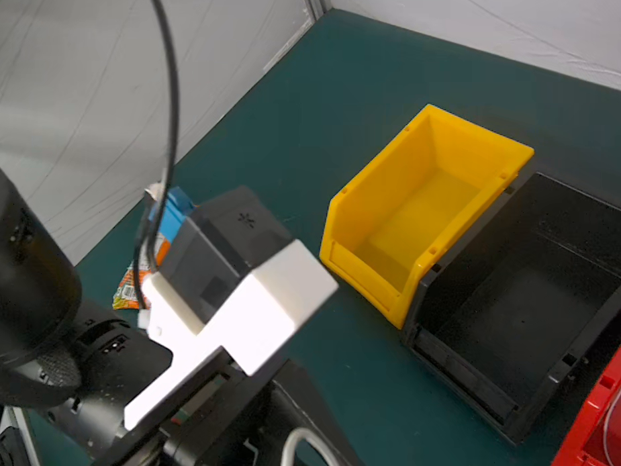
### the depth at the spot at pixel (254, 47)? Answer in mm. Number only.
772

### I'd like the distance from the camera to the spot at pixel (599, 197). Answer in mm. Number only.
388

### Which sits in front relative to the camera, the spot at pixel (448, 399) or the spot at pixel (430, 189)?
spot at pixel (448, 399)

